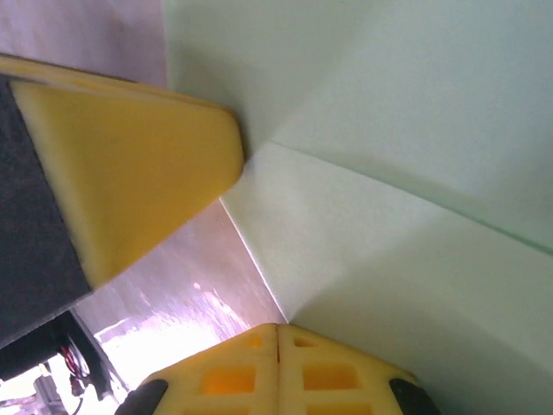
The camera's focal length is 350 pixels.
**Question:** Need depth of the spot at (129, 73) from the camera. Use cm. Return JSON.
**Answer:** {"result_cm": 10.7}

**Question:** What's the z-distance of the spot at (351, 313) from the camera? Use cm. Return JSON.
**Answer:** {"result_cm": 7.3}

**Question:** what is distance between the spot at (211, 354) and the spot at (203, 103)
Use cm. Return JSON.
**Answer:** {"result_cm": 5.4}

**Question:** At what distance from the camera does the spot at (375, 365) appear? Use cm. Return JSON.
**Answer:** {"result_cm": 6.8}

